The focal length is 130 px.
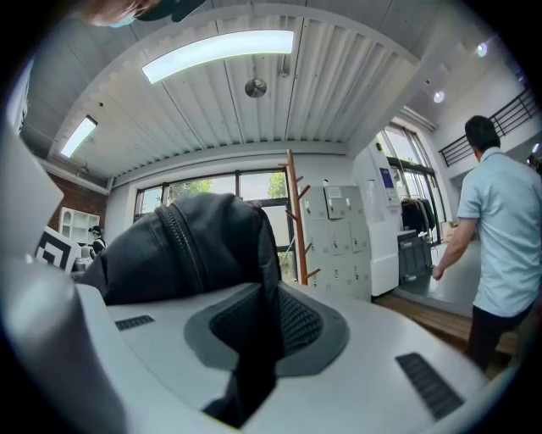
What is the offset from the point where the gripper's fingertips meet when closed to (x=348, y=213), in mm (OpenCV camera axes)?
(1012, -96, 1424)

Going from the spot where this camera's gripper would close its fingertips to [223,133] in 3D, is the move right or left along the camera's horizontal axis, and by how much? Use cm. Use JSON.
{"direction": "left", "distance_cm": 75.5}

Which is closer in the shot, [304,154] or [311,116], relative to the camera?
[311,116]

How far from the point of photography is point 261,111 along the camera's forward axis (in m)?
1.48

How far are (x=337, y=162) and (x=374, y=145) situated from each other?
1429 millimetres

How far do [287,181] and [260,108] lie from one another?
1300 millimetres

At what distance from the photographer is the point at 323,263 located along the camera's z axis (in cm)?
141.2

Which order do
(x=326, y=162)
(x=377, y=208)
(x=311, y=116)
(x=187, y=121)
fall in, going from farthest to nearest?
1. (x=326, y=162)
2. (x=377, y=208)
3. (x=311, y=116)
4. (x=187, y=121)

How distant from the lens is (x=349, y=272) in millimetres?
1402

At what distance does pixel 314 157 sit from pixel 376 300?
2562 millimetres

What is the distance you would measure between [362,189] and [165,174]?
357.1 cm

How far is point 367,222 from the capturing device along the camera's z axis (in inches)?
61.16

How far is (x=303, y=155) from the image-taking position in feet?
7.21

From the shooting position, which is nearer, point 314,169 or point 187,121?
point 187,121

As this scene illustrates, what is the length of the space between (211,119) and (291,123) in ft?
3.96

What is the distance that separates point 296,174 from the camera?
83.82 inches

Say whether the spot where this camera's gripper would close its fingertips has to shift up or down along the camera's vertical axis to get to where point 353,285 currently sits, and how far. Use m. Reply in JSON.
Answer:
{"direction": "down", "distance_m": 0.838}

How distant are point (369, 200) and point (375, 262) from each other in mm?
1009

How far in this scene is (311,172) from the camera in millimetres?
2154

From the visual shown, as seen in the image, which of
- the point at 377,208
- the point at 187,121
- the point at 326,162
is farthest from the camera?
the point at 326,162

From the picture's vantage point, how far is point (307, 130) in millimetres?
1909

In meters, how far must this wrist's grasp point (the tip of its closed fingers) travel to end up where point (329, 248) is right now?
1.55

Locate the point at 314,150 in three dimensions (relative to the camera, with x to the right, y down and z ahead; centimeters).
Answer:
(78.2, -120.7, 212.2)

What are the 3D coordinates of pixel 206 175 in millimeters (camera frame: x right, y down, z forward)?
(-1294, -818, 2299)

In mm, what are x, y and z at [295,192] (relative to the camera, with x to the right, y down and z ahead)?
(119, -121, 640)

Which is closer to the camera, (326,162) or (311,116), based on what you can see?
(311,116)

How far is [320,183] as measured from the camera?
2.13 metres
